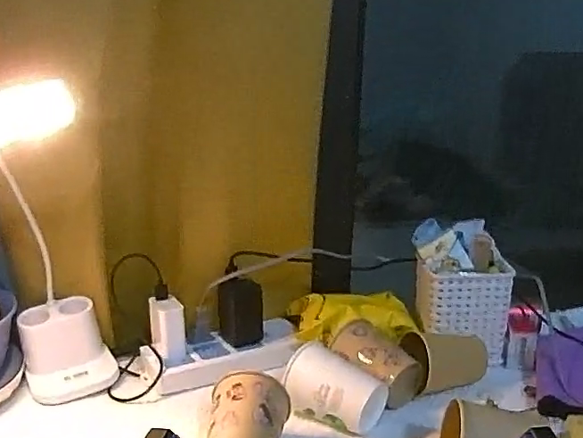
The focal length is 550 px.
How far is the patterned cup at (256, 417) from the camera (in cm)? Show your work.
Real span: about 6.6 cm
Edges: (207, 410), (286, 422)
Span in the image = sqrt((286 - 207)^2 + (422 - 410)^2) = 80 px
Distance from the camera = focal length * real span / span in the image = 550 * 6.6 / 80 = 45.4 cm
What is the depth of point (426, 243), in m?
0.620
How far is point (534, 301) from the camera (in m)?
0.610
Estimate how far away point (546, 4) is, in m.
0.779
